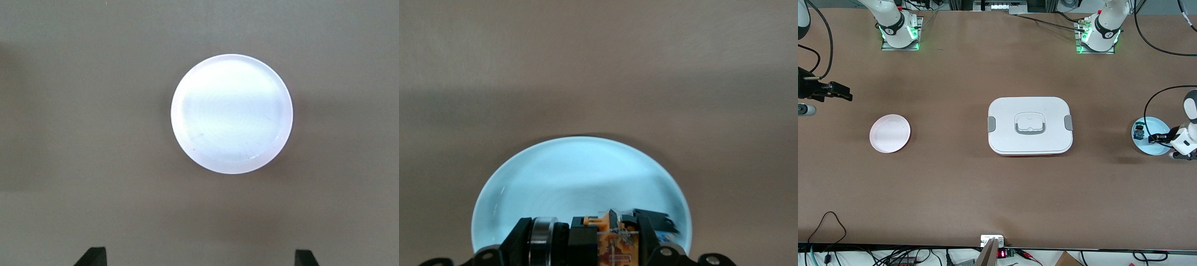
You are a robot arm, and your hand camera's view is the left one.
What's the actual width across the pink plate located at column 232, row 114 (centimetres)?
about 18.4 centimeters
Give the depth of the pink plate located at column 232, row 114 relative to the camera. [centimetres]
about 49.6 centimeters
